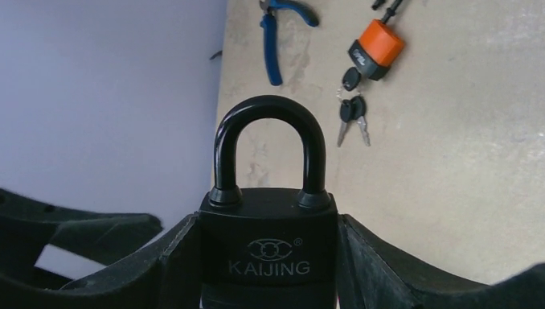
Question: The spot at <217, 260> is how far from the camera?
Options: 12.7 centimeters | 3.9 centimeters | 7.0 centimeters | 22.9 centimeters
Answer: 12.7 centimeters

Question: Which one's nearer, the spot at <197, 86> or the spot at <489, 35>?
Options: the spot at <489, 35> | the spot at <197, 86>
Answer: the spot at <489, 35>

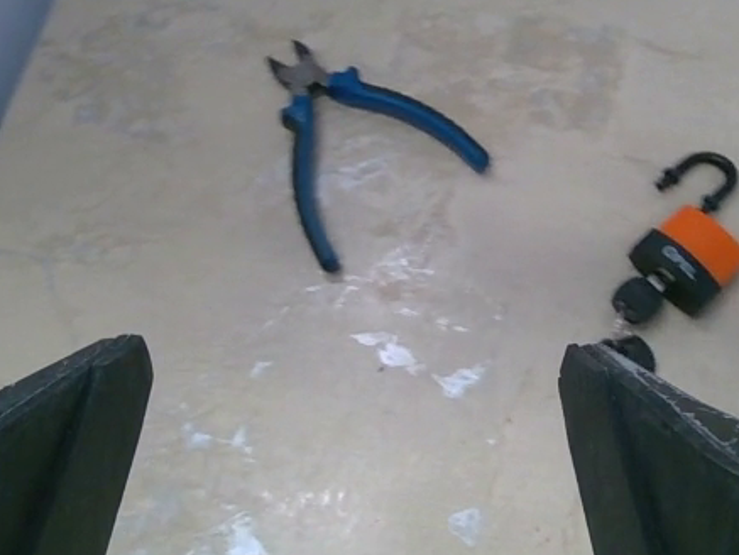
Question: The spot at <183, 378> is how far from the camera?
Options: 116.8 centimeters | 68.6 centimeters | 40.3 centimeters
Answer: 40.3 centimeters

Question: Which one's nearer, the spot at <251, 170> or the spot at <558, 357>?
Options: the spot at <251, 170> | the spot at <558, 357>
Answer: the spot at <558, 357>

